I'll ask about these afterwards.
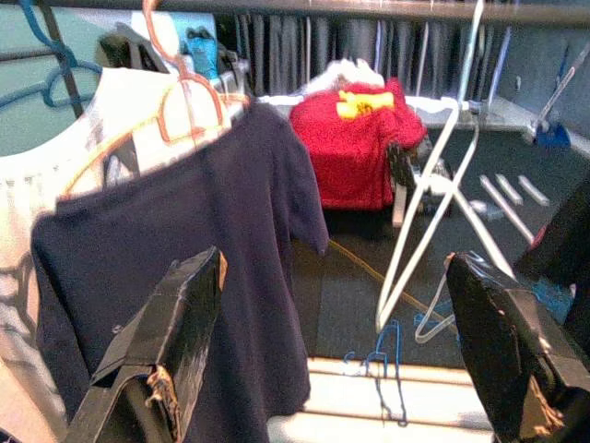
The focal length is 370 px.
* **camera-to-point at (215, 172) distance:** 42 centimeters
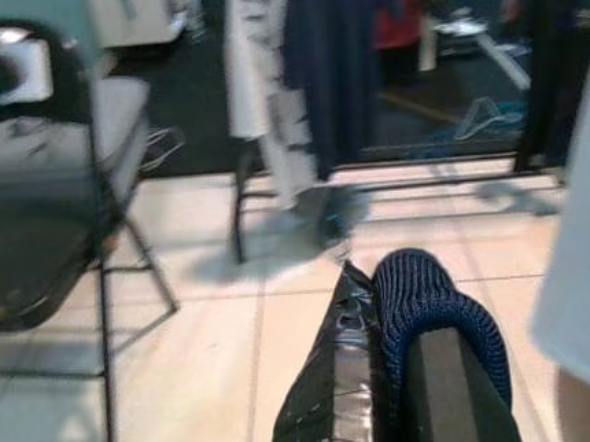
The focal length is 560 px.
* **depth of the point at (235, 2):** 108 centimeters
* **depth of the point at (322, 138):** 125 centimeters
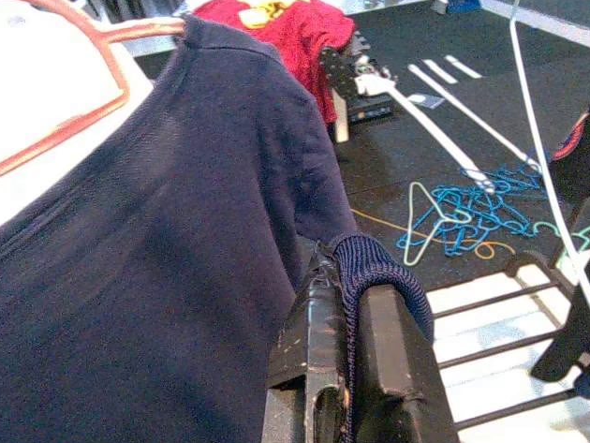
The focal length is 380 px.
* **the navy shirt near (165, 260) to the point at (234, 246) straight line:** 5 centimeters
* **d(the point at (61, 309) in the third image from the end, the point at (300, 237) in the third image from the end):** 31 centimeters
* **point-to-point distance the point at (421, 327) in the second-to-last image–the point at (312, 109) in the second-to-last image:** 116 centimeters
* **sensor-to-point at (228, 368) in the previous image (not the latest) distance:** 116 centimeters
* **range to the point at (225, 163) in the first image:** 43 centimeters
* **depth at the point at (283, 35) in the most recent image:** 115 centimeters
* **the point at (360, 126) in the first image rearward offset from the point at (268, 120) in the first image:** 95 centimeters
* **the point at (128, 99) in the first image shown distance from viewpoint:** 40 centimeters
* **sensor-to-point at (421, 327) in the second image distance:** 8 centimeters
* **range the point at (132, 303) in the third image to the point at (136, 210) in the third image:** 6 centimeters
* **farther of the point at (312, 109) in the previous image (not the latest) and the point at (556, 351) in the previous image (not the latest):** the point at (312, 109) in the previous image (not the latest)
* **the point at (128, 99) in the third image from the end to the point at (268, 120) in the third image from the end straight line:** 16 centimeters
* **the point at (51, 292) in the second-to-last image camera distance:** 87 centimeters
